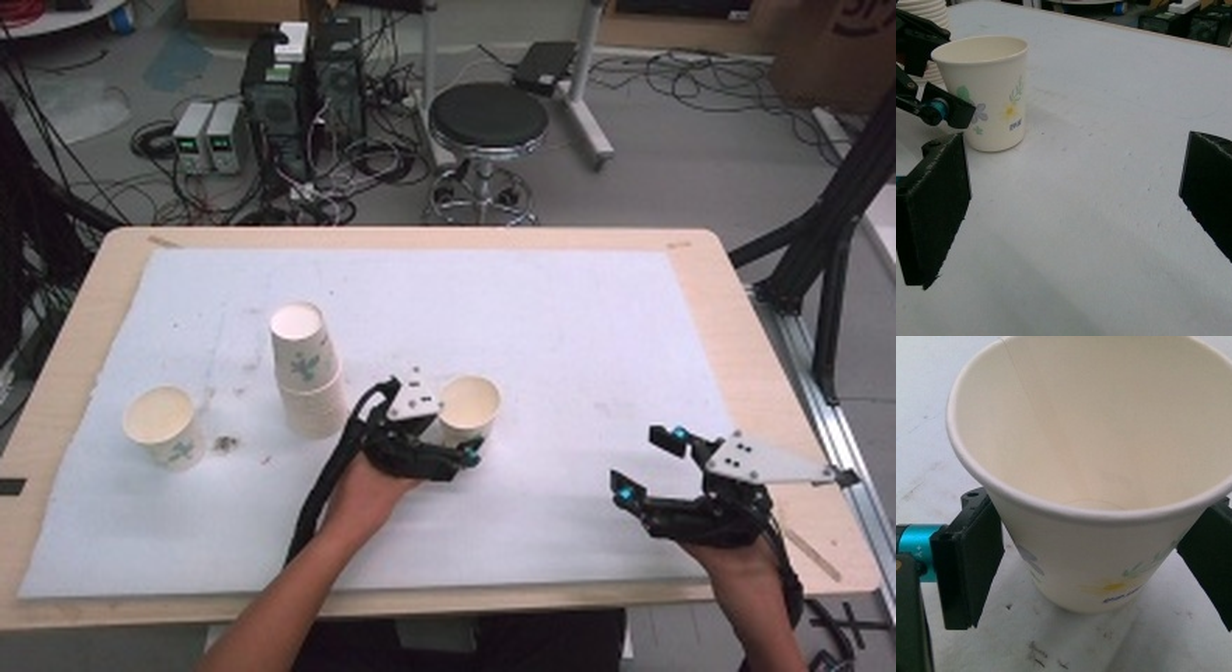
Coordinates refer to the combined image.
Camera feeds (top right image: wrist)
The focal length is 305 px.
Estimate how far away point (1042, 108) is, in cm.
31.9
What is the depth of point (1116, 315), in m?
0.16
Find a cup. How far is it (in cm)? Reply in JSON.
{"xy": [988, 90], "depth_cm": 22.6}
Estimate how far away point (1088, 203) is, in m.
0.22
